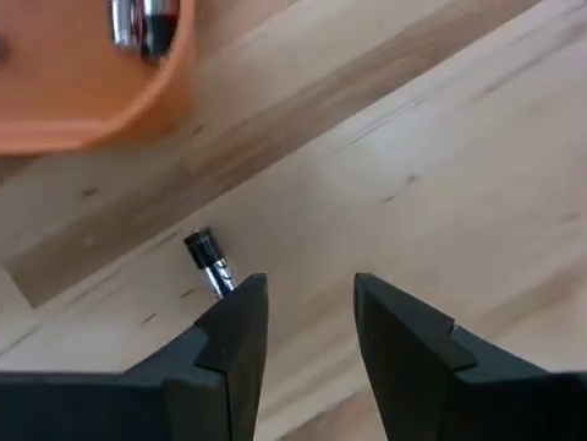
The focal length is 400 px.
Looking through the camera, point 321,143 is about 5.9 in away.
Looking through the camera, point 478,277 is about 6.2 in away.
The distance between the lens and point 119,276 is 5.8 in.
Between point 525,52 and point 478,277, the distance is 3.4 in.
